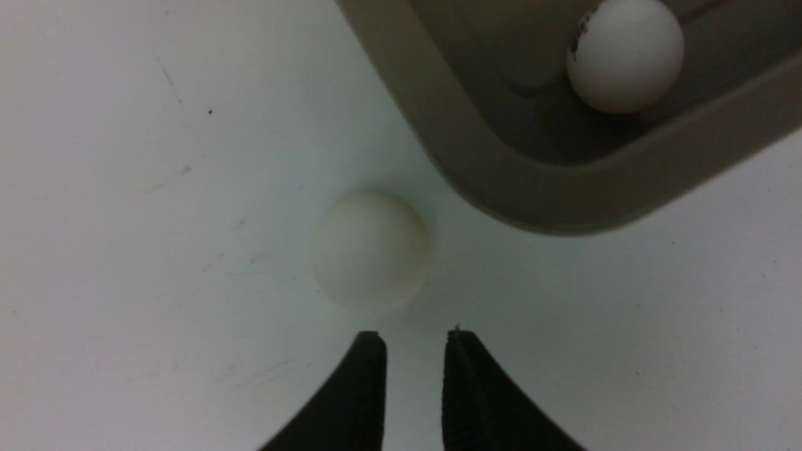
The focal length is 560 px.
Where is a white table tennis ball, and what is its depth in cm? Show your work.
Position in the image: (371, 248)
Endpoints: (371, 192), (371, 313)
Size in the image = 313 - 192 = 121 px
Physical size ~ 4.5 cm
Depth = focal length * physical size / size in the image = 560 * 4.5 / 121 = 20.8 cm
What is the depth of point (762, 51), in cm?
23.4
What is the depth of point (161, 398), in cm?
19.1
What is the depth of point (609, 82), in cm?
20.2
